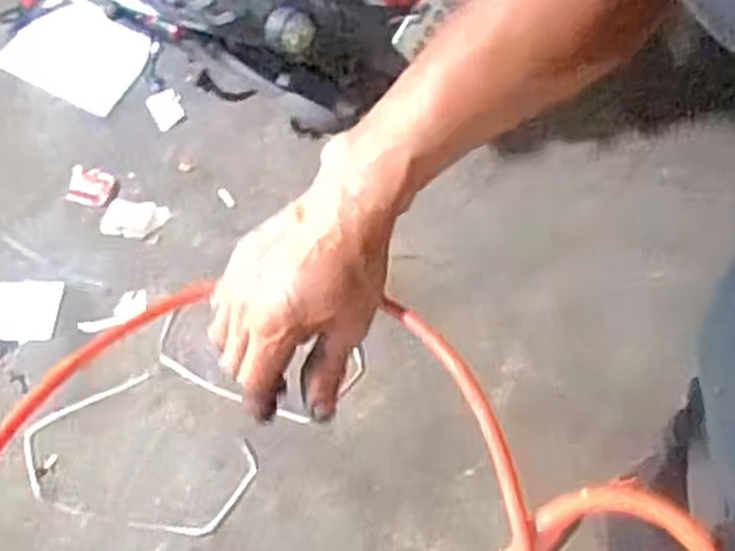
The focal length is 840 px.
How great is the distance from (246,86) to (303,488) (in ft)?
2.337

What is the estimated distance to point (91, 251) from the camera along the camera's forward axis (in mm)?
1601

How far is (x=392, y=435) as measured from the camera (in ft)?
4.426

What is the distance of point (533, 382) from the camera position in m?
1.419

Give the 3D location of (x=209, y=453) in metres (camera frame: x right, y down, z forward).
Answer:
(-0.275, 0.311, 1.478)

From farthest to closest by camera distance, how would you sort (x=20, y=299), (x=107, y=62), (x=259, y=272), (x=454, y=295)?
(x=107, y=62), (x=20, y=299), (x=454, y=295), (x=259, y=272)

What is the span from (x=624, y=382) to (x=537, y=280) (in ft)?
0.806

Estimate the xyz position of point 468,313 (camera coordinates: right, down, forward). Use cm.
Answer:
(16.6, 6.1, 137.5)

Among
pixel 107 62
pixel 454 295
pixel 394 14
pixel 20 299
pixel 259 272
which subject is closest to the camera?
pixel 259 272

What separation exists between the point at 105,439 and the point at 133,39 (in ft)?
2.758

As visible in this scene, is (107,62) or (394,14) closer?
(394,14)

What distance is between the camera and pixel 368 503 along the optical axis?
1351 millimetres

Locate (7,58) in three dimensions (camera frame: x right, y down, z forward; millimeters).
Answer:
(-733, -442, 1739)

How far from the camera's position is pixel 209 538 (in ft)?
4.526

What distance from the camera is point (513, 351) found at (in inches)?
55.34

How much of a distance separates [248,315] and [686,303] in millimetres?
1150

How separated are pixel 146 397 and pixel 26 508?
0.262 metres

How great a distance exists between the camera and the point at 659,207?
138.0cm

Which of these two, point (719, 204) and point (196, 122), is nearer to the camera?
point (719, 204)

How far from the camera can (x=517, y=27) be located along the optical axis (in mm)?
428

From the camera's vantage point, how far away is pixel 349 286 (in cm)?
45.9

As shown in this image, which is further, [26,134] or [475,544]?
[26,134]

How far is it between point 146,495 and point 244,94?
721mm
